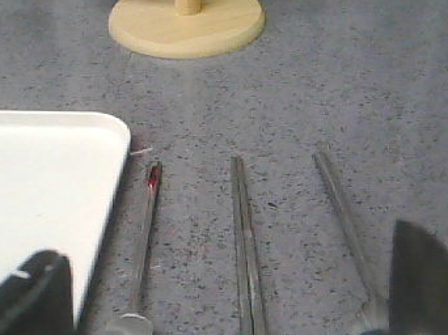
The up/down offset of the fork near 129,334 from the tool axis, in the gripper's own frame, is 0.139 meters down.
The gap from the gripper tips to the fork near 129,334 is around 0.216 meters.
